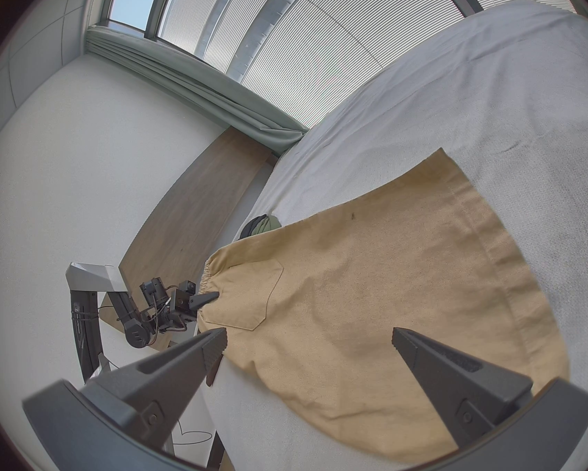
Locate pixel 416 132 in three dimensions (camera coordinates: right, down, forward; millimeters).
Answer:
(189, -164, 223)

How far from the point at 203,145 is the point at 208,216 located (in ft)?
1.827

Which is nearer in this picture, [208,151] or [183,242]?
[183,242]

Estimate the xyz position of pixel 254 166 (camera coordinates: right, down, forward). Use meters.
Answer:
(-0.296, -0.499, 1.260)

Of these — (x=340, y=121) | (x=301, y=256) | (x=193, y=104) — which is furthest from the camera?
(x=193, y=104)

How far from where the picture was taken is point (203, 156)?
1.080 metres

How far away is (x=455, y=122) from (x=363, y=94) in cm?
64.0

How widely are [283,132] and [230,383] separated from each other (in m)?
1.333

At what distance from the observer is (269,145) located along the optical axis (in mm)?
1251

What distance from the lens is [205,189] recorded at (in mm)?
1034

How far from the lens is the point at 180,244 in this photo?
0.878 m

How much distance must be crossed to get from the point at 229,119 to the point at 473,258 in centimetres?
145.4

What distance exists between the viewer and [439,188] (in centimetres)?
15.2

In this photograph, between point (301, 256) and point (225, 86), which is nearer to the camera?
point (301, 256)

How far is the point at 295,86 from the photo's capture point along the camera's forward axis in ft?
3.168

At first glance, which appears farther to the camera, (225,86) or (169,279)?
(225,86)

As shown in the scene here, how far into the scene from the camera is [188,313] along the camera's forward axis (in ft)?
0.999

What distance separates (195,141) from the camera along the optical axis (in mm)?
1108

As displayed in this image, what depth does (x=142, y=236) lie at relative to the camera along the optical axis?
2.574ft

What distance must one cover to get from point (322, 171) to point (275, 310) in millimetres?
367

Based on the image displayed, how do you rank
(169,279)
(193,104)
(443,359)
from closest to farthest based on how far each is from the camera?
(443,359) < (169,279) < (193,104)

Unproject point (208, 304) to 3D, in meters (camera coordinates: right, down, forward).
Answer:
(-0.154, 0.121, 0.295)

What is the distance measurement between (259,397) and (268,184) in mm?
999
